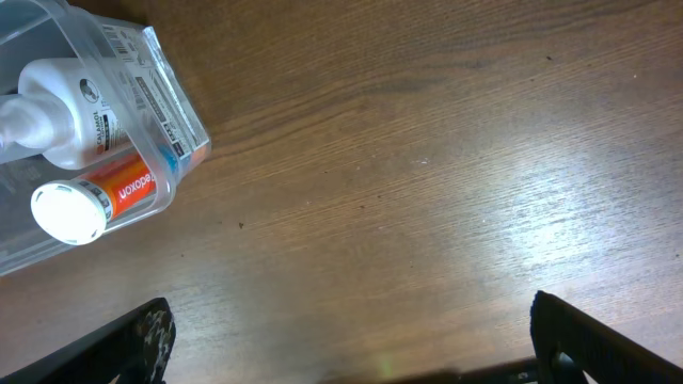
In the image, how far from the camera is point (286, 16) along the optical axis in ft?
0.84

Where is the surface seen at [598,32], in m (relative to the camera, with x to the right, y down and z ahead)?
(0.189, -0.115, 0.250)

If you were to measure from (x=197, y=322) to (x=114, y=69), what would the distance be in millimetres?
280

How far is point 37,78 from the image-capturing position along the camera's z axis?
0.19m

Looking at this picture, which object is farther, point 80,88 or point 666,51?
point 666,51

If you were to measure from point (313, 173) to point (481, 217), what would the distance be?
6.13 inches

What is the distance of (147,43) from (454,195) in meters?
0.27

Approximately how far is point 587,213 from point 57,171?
1.573 feet

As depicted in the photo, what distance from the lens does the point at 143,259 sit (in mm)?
349

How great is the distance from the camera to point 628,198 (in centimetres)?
29.6

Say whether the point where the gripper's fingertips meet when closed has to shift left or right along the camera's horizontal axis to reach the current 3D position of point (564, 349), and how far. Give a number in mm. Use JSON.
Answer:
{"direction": "right", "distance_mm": 50}

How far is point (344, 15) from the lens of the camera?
0.26m

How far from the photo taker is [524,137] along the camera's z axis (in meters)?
0.28

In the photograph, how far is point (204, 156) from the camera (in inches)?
11.50

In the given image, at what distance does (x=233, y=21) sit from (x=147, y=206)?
150 millimetres

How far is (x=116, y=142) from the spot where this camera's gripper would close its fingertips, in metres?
0.20

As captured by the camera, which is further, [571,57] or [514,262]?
[514,262]

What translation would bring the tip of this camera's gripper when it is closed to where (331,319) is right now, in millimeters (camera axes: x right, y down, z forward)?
(-7, 101, 269)

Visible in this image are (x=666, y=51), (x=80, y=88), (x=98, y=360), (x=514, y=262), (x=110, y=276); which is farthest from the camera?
(x=110, y=276)

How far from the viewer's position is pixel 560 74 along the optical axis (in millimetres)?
262

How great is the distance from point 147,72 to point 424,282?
0.962ft

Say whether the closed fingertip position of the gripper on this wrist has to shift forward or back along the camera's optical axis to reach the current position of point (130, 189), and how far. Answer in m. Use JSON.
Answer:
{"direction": "forward", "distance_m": 0.106}

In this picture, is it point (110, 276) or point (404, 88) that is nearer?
point (404, 88)

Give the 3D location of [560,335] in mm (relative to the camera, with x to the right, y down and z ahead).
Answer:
(49, 32, 76)

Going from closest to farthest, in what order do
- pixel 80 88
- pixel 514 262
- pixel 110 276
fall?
pixel 80 88, pixel 514 262, pixel 110 276

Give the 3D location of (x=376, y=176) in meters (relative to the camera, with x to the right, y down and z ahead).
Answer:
(0.033, -0.012, 0.301)

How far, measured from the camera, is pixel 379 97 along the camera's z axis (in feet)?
0.91
